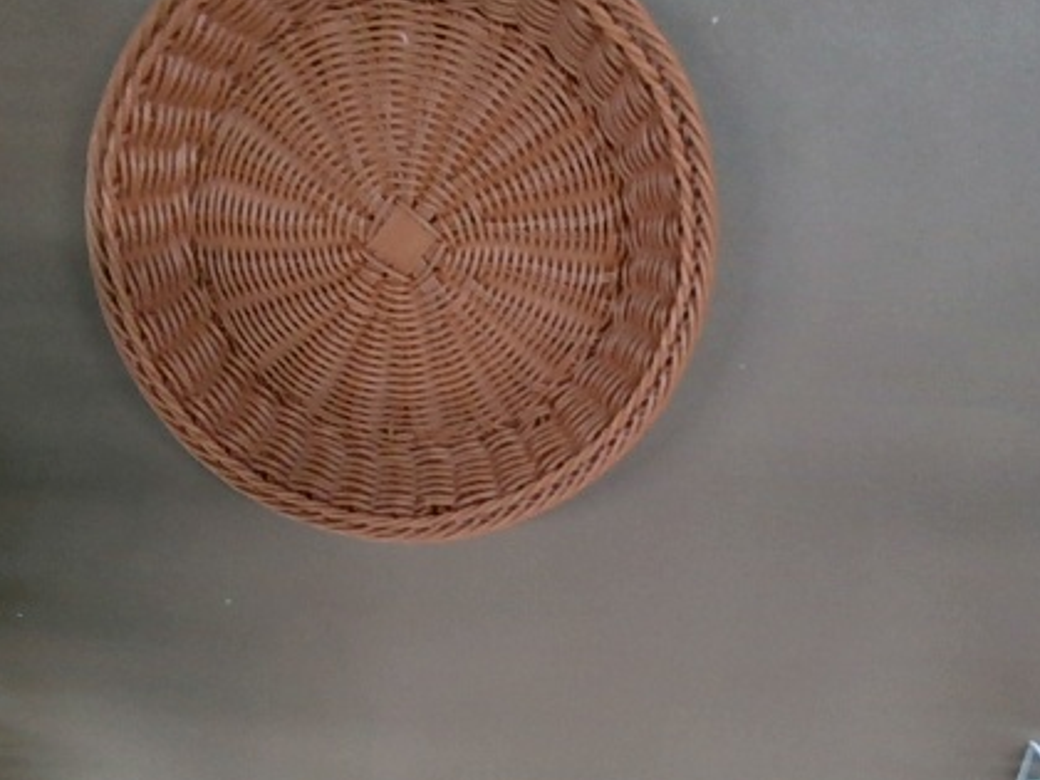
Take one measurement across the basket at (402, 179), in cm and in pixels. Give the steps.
Actual size: about 28.8 cm
Opposite edges: (90, 222), (714, 222)
Apparent size = 714 - 90 = 624 px
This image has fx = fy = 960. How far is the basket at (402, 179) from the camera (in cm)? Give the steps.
Depth = focal length * actual size / apparent size = 960 * 28.8 / 624 = 44.3 cm
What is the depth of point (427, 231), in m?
0.478
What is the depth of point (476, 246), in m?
0.479
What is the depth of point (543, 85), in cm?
44.8
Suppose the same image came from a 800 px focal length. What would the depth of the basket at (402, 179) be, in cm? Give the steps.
Depth = focal length * actual size / apparent size = 800 * 28.8 / 624 = 36.9 cm
